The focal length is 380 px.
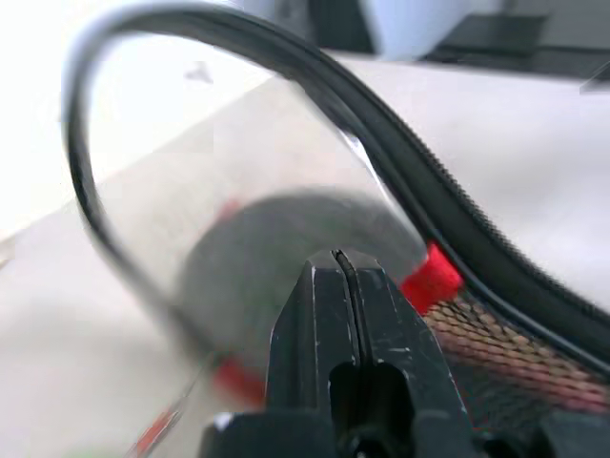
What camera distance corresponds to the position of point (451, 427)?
57 millimetres

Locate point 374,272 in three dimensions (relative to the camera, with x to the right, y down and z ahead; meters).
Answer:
(0.014, 0.009, 0.079)

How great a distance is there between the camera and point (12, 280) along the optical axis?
0.36m

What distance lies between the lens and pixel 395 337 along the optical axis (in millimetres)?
64

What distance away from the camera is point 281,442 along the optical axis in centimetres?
4.9

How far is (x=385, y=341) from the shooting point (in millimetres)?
64

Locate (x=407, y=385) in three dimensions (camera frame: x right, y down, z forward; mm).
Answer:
(16, 24, 59)

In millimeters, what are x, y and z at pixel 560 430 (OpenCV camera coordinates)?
(37, 29, 54)

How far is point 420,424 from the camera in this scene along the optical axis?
56 mm

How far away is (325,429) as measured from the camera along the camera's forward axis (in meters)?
0.05

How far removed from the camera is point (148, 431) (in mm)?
224

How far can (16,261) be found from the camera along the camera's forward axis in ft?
1.24

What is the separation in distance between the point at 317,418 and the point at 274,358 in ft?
0.05
